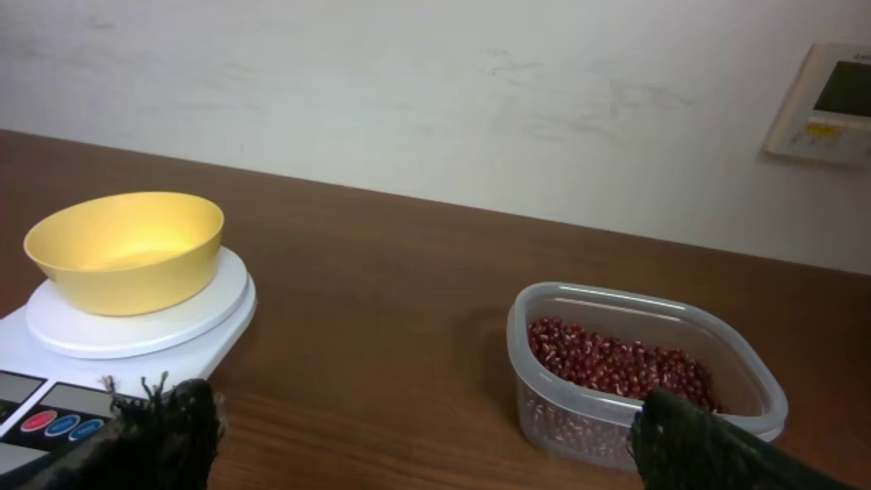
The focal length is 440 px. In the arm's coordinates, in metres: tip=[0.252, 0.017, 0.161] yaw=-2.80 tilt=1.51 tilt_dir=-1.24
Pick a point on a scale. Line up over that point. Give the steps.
Scale: pixel (68, 346)
Going straight down, the gripper lands: below the image
Error right in the image: about -0.217 m
Error up in the image: about 0.144 m
Image right, in the arm's axes = (cos(yaw), sin(yaw)) = (cos(-2.80), sin(-2.80)) = (-0.942, -0.335)
Image up, in the arm's axes = (-sin(yaw), cos(yaw)) = (0.335, -0.942)
Move = error right * image right + error up * image up = -0.217 * (-0.942, -0.335) + 0.144 * (0.335, -0.942) = (0.253, -0.063) m
Target = tip + move = (0.252, 0.017) + (0.253, -0.063) = (0.505, -0.046) m
Distance to move = sqrt(0.253^2 + (-0.063)^2) = 0.261 m
Lined up before the move (within 0.02 m)? 0.261 >= 0.02, so no
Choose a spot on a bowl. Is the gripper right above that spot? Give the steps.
Bowl: pixel (123, 249)
Going straight down, the gripper lands: below the image
Error right in the image: about -0.239 m
Error up in the image: about 0.241 m
Image right, in the arm's axes = (cos(yaw), sin(yaw)) = (cos(-2.80), sin(-2.80)) = (-0.942, -0.335)
Image up, in the arm's axes = (-sin(yaw), cos(yaw)) = (0.335, -0.942)
Move = error right * image right + error up * image up = -0.239 * (-0.942, -0.335) + 0.241 * (0.335, -0.942) = (0.306, -0.147) m
Target = tip + move = (0.252, 0.017) + (0.306, -0.147) = (0.558, -0.130) m
Distance to move = sqrt(0.306^2 + (-0.147)^2) = 0.339 m
Lined up (within 0.02 m)? 0.339 >= 0.02, so no
